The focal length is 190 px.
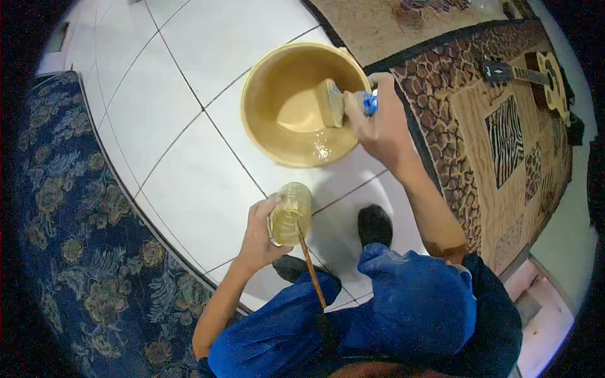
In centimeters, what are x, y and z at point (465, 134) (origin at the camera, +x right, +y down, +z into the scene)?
(48.4, -16.0, 44.9)

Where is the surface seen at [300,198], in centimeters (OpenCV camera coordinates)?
(-2.2, 2.6, 39.2)

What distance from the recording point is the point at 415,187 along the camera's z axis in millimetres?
245

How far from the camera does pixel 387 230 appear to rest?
1.615 feet

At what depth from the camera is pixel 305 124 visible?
435 millimetres

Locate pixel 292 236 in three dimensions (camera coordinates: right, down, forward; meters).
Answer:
(-0.043, 0.114, 0.424)

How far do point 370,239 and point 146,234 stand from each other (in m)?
0.77

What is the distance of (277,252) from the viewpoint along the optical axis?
353mm

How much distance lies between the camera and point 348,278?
1.990 feet

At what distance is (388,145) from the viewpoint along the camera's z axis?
0.752ft

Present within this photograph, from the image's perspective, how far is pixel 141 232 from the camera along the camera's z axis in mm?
480

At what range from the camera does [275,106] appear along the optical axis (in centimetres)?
40.2

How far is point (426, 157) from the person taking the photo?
46.5 cm
